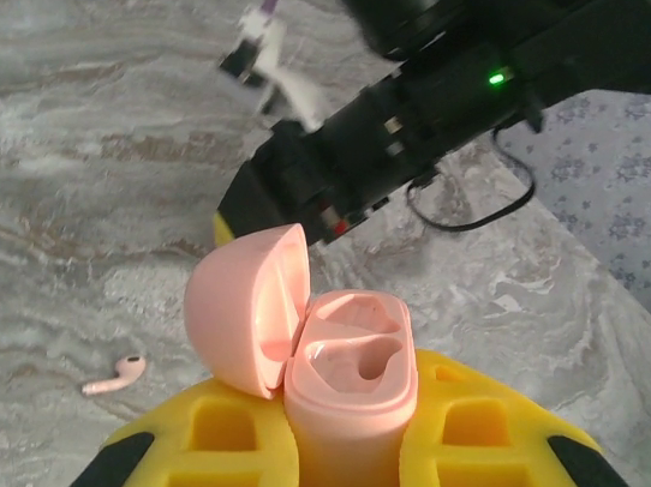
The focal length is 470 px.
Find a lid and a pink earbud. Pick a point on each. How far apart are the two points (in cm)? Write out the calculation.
Lid: pixel (248, 292), depth ≈ 6.7 cm
Pink earbud: pixel (131, 366), depth ≈ 25.5 cm
Difference in the image plane ≈ 12.5 cm
Depth difference = 25.5 - 6.7 = 18.8 cm
Total distance = √(difference in the image plane² + depth difference²) = √(12.5² + 18.8²) = 22.6 cm
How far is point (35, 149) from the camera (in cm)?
32.1
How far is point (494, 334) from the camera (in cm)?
43.9
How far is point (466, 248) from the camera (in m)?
0.50
